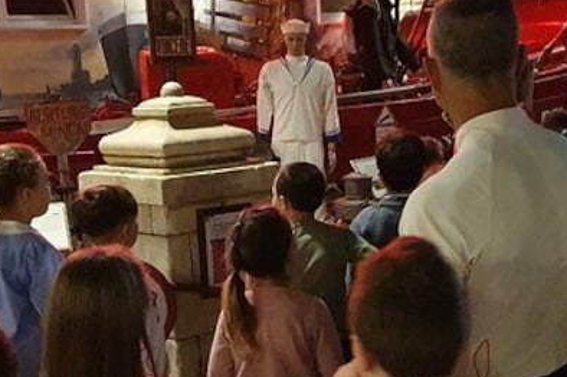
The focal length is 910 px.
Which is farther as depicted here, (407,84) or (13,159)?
(407,84)

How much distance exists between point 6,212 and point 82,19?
1108 cm

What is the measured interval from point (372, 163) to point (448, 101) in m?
3.98

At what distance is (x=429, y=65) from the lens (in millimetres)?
1990

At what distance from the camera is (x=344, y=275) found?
3.15 m

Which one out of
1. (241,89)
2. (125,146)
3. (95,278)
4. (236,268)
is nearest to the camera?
(95,278)

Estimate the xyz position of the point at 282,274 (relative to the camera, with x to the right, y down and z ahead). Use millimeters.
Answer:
(-1, 262, 2808)

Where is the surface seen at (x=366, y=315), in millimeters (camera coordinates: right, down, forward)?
(144, 221, 1584)

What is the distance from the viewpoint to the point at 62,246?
4635 millimetres

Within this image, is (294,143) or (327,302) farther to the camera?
(294,143)

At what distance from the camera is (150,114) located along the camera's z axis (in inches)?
161

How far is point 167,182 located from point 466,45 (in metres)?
2.16

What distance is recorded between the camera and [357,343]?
163 centimetres

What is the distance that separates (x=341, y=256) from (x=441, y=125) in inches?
217

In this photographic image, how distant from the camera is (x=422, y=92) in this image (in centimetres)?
859

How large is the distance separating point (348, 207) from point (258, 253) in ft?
7.71

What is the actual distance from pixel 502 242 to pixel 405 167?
5.46 feet

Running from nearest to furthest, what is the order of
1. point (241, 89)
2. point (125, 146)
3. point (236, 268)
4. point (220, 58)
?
point (236, 268) → point (125, 146) → point (220, 58) → point (241, 89)

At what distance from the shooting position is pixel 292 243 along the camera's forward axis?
2920mm

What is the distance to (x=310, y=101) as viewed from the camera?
7045mm

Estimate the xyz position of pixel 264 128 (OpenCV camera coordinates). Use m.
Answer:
(-0.15, -0.48, 7.25)

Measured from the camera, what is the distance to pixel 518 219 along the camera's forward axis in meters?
1.90

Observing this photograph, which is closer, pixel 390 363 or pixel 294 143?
pixel 390 363
